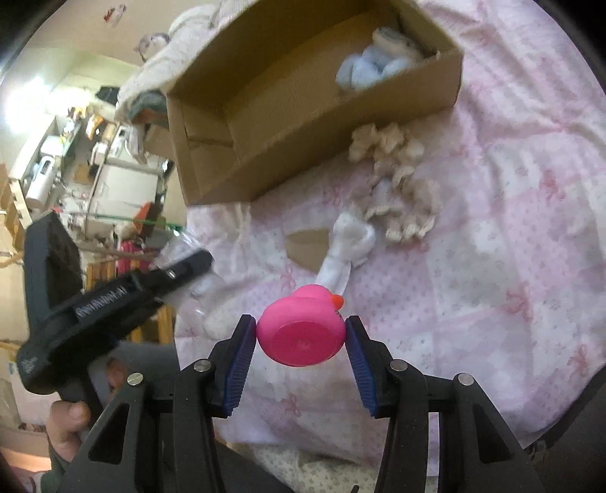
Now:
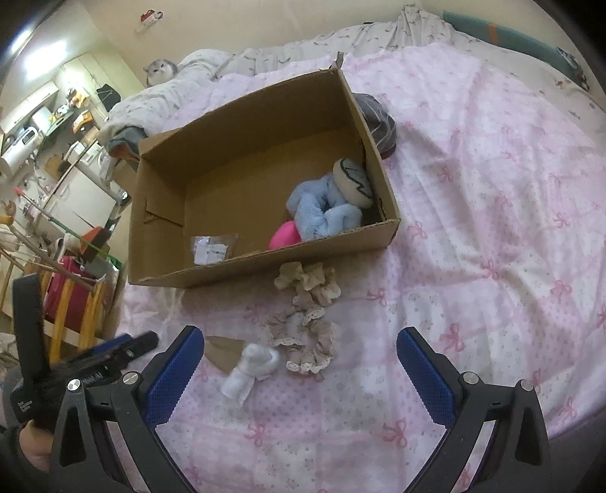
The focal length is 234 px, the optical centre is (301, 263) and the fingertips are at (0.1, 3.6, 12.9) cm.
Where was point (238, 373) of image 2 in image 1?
[331, 263]
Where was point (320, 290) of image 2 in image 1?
[400, 151]
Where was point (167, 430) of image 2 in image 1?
[257, 358]
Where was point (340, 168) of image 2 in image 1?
[380, 35]
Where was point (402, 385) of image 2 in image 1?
[517, 239]
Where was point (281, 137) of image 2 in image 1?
[308, 30]
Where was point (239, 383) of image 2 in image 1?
[333, 276]
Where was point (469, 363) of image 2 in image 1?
[575, 214]
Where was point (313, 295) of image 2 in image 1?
[394, 158]
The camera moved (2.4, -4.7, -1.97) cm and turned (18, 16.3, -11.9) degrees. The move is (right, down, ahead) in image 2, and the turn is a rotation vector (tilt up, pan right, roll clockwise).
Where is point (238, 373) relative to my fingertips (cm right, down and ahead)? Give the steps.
Same point in image 1: (331, 263)
Lens distortion: too large to triangulate
Depth by eye ≈ 19.8 cm
Right of the camera ≈ -5.9 cm
Down from the camera ≈ 10.5 cm
Offset = (right, down, depth) - fingertips = (-5.9, 10.5, 19.8) - (0.1, 3.6, 12.9) = (-6.0, 6.9, 6.9) cm
If I closed now, would that point be between the fingertips? no
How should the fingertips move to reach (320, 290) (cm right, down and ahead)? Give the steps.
Same point in image 1: (400, 151)
Lens distortion: too large to triangulate
Depth by eye ≈ 21.8 cm
Right of the camera = (x - centre x) · depth / focal length = (320 - 301) · 21.8 / 234 = 1.8 cm
Down from the camera = (y - centre y) · depth / focal length = (290 - 263) · 21.8 / 234 = 2.5 cm
Offset = (right, down, depth) - fingertips = (1.8, 2.5, 21.8) - (0.1, 3.6, 12.9) = (1.7, -1.1, 8.9) cm
If I closed now, would that point be between the fingertips? no
